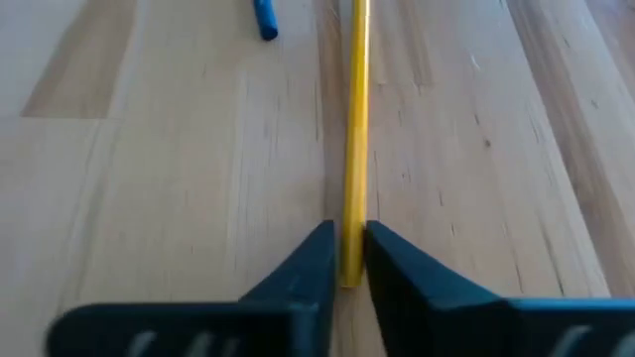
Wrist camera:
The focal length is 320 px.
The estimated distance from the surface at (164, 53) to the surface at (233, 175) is 6 centimetres.
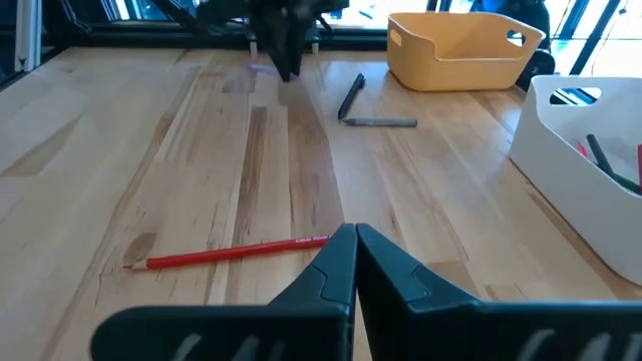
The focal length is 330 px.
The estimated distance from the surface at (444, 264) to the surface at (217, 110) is 31 centimetres.
